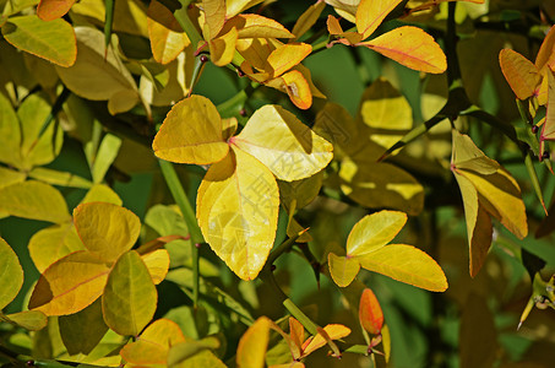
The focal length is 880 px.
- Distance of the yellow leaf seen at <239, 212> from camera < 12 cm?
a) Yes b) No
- b
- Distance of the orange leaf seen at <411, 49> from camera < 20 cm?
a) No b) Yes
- a
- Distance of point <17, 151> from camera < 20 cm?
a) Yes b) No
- b
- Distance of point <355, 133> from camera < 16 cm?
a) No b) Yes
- a
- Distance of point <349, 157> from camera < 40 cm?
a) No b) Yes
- b
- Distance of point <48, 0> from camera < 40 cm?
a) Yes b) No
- a
